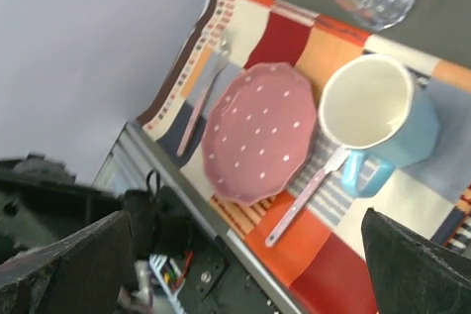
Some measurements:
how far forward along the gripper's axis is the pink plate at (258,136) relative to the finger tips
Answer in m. about 0.29 m
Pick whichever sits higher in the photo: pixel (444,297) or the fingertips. the fingertips
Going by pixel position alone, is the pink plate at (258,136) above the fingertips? yes
